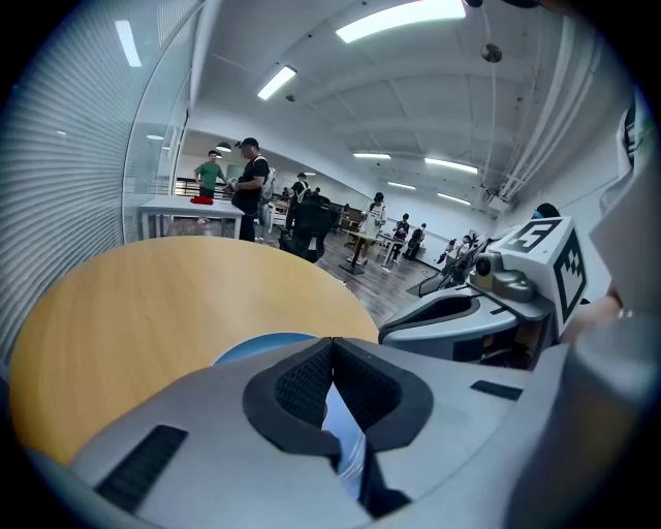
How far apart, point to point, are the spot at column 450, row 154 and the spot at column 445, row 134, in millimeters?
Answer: 915
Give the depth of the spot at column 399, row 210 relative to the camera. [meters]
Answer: 6.712
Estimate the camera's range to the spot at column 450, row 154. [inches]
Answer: 136.9
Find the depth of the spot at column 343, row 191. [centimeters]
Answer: 653.3
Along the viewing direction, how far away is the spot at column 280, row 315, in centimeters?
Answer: 36.4
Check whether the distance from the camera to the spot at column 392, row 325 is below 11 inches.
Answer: yes
